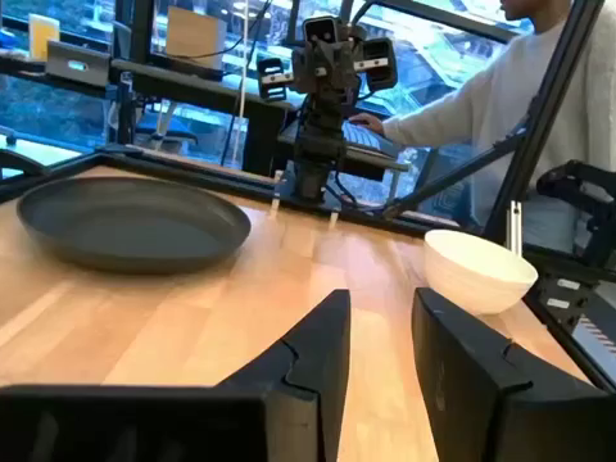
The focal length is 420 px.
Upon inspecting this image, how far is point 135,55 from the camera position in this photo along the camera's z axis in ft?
3.678

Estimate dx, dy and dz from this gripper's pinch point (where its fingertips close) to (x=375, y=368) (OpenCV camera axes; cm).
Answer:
(4.3, 10.8, 27.2)

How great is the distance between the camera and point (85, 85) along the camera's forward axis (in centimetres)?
178.5

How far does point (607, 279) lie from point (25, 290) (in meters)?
0.925

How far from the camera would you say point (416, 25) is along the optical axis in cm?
315.9

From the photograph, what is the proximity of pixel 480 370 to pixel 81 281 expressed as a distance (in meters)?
0.427

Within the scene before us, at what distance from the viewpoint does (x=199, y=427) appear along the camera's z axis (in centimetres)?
3.5

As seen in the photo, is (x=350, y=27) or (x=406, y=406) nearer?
(x=406, y=406)

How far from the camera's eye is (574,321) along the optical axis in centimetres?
79.1

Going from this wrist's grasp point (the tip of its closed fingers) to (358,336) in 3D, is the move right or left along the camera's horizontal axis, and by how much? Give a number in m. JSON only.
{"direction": "right", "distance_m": 0.032}

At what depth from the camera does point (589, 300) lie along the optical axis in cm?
79.9

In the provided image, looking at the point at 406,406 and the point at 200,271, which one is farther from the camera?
the point at 200,271

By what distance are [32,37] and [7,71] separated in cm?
23.1

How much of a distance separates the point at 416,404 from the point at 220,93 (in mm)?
922

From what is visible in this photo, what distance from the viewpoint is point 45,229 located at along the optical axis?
0.477 m

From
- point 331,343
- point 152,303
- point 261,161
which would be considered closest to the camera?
point 331,343

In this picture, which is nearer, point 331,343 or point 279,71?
point 331,343

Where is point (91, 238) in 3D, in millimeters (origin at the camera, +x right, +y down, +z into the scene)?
(-247, 8, 498)

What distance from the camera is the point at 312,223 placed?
0.710 meters

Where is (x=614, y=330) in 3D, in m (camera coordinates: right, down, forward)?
(2.007, 0.653, 2.525)

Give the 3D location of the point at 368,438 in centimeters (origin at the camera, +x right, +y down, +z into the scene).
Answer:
(4.5, 15.4, 30.2)

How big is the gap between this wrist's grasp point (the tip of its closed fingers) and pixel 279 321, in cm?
32.3

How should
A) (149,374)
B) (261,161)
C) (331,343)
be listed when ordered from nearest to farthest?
(331,343)
(149,374)
(261,161)

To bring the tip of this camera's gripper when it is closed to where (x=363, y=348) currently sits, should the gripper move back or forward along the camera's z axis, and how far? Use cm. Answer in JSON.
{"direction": "forward", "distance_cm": 29.8}

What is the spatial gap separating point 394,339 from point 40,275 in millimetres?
349

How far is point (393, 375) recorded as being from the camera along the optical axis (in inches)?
14.75

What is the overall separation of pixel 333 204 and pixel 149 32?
2.408ft
